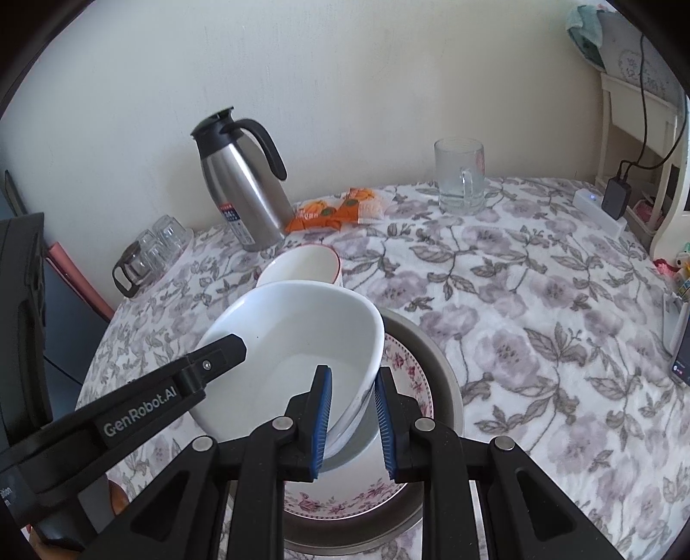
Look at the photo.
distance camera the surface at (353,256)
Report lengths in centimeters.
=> 39.4 cm.
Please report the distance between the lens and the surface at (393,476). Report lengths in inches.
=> 2.5 in.
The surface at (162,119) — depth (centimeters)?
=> 40.9 cm.
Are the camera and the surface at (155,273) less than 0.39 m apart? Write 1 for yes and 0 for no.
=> 0
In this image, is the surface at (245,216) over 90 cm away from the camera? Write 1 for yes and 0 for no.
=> 0
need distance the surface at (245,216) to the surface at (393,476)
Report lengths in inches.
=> 18.3 in.
